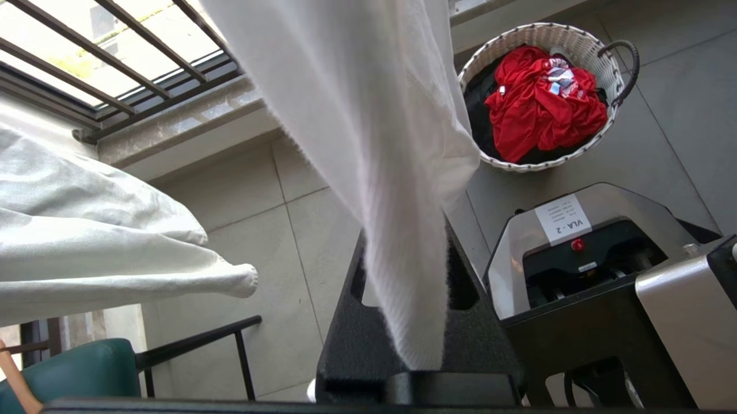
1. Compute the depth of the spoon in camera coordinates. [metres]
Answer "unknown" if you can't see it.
unknown
